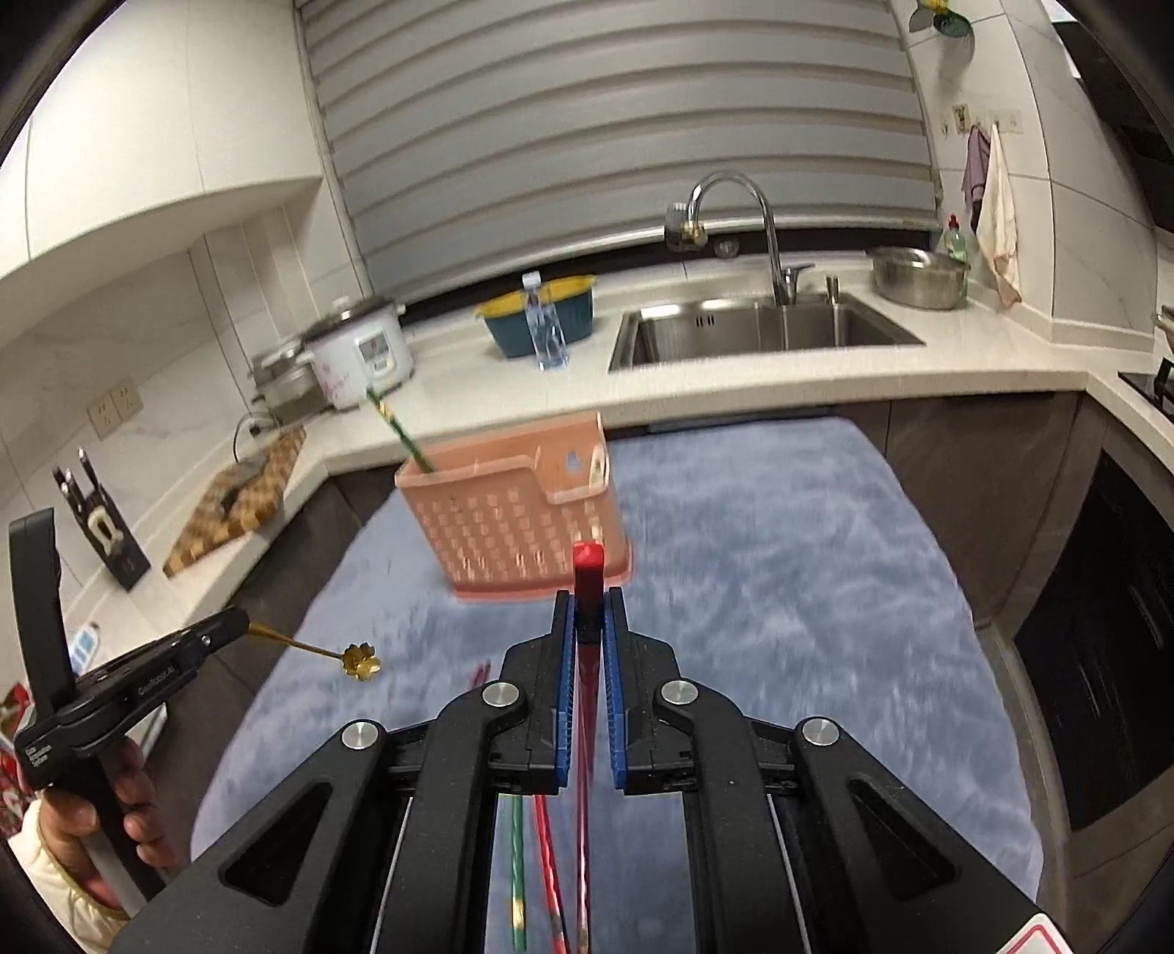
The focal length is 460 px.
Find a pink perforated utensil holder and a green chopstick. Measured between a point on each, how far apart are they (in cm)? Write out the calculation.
Pink perforated utensil holder: at (507, 501), depth ≈ 37.0 cm
Green chopstick: at (385, 412), depth ≈ 39.6 cm
Gap in the image plane ≈ 15.1 cm
Depth gap = 39.6 - 37.0 = 2.6 cm
Straight-line distance = sqrt(gap in the image plane^2 + depth gap^2) = sqrt(15.1^2 + 2.6^2) = 15.3 cm
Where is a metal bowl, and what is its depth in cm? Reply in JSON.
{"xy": [910, 276], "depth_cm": 72.8}
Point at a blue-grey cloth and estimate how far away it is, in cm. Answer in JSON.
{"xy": [792, 577], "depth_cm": 35.6}
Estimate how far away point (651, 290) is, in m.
1.057
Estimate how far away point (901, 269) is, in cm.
74.0
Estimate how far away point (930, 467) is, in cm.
62.0
